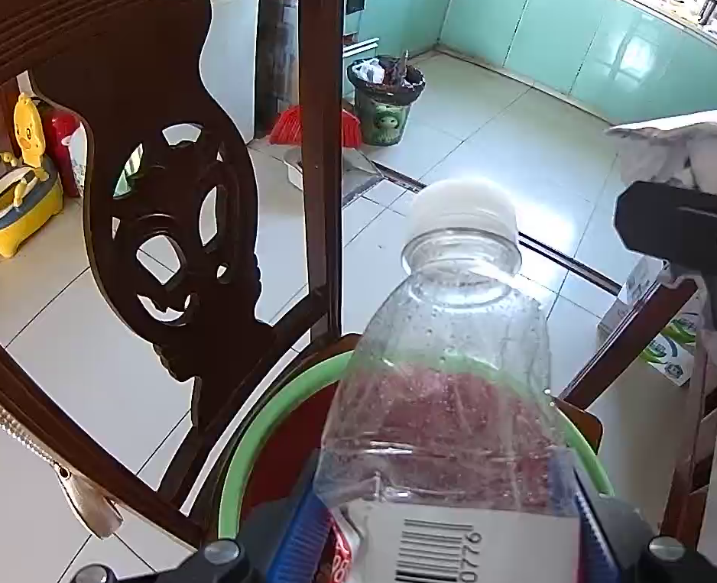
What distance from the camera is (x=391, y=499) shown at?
0.088 m

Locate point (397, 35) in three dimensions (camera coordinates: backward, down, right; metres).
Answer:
(-2.112, -1.287, 0.141)

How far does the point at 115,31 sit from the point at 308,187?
285mm

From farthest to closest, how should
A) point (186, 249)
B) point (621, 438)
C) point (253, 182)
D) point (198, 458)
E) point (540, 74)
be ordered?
point (540, 74), point (621, 438), point (198, 458), point (253, 182), point (186, 249)

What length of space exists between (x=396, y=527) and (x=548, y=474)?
3.6 cm

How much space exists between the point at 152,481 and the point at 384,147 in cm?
136.8

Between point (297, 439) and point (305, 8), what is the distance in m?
0.353

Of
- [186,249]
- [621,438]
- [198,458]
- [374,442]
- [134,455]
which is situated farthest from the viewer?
[621,438]

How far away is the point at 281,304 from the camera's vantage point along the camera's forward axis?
1.196 meters

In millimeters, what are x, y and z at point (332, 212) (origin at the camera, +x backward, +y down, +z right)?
(-494, -84, -29)

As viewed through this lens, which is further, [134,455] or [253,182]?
[134,455]

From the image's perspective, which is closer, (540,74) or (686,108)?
(686,108)

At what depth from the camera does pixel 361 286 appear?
49.70 inches

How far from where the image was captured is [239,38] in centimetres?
129.3

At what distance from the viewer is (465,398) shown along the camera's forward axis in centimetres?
10.1

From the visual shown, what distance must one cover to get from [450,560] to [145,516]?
0.366 meters

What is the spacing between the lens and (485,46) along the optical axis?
2.379 metres

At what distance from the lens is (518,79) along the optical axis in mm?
2398

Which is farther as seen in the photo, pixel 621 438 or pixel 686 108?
pixel 686 108

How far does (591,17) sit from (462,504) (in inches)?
103.48

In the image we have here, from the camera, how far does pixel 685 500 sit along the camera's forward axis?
0.230 metres

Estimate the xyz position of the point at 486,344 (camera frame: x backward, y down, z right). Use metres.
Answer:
(-0.108, 0.012, 0.030)

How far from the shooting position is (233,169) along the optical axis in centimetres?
36.8
